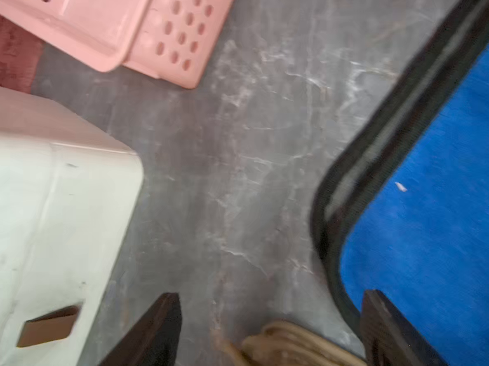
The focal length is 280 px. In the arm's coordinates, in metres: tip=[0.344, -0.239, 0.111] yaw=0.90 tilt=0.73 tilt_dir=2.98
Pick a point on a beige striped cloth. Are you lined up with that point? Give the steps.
Beige striped cloth: pixel (297, 364)
Going straight down, the gripper lands at: (330, 250)
Error right in the image ~ -0.019 m
Error up in the image ~ -0.062 m
Image right, in the arm's axes = (cos(yaw), sin(yaw)) = (cos(0.90), sin(0.90)) = (0.622, 0.783)
Image up, in the arm's axes = (-sin(yaw), cos(yaw)) = (-0.783, 0.622)
Move = error right * image right + error up * image up = -0.019 * (0.622, 0.783) + (-0.062) * (-0.783, 0.622) = (0.037, -0.053) m
New position = tip + move = (0.344, -0.239) + (0.037, -0.053) = (0.381, -0.292) m
Distance to move = sqrt(0.037**2 + (-0.053)**2) = 0.065 m
Lined up (within 0.02 m)? 0.065 >= 0.02, so no
